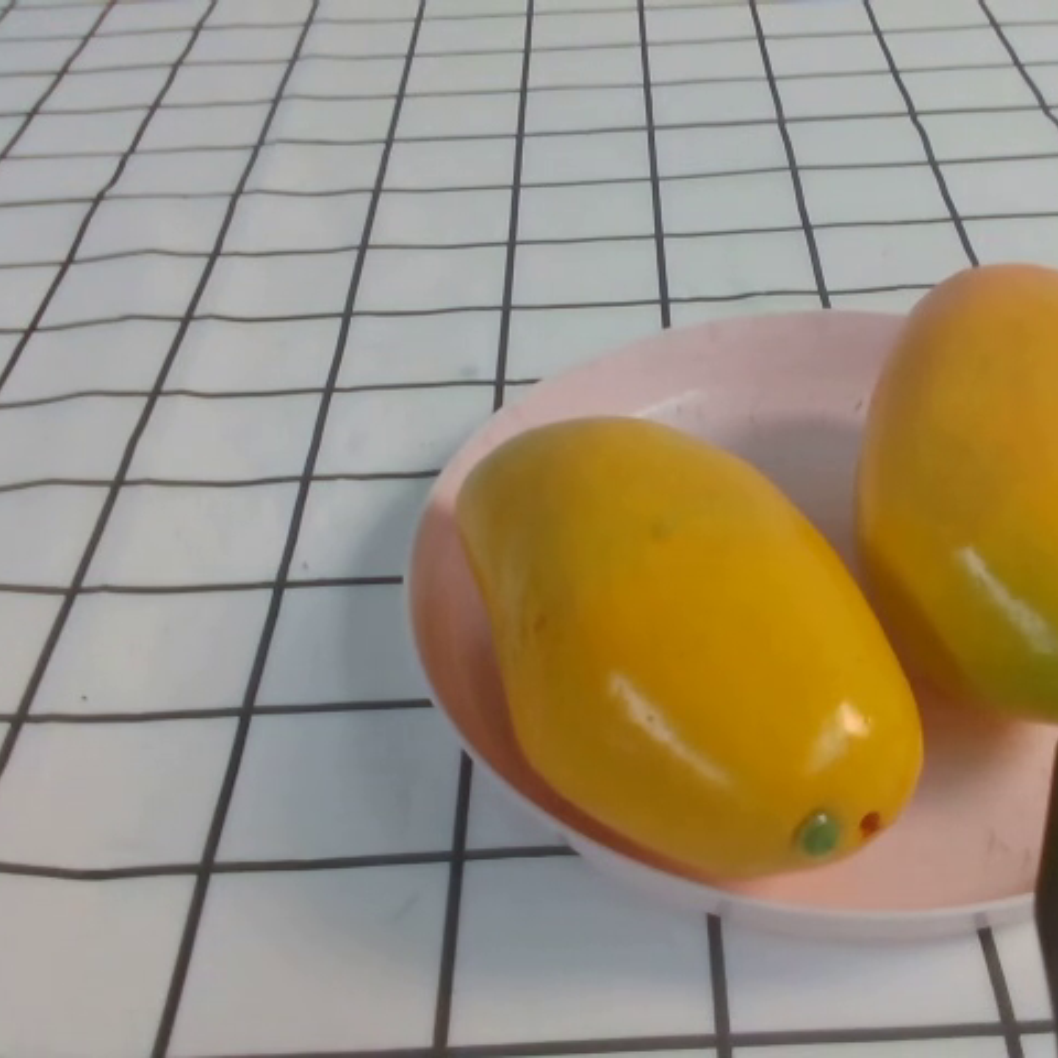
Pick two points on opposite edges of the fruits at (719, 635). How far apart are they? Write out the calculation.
True size ≈ 6.4 cm
Edge pixels: (505, 694), (862, 597)
Size in pixels = √((862 − 505)² + (694 − 597)²) = 370 px
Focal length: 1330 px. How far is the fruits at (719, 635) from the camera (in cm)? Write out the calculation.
Depth = focal length × true size / size in pixels = 1330 × 6.4 / 370 = 23.0 cm
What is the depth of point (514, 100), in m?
0.52
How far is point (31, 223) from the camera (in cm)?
45.7
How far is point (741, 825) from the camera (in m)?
0.21
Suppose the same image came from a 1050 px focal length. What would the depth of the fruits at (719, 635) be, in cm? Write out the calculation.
Depth = focal length × true size / size in pixels = 1050 × 6.4 / 370 = 18.2 cm
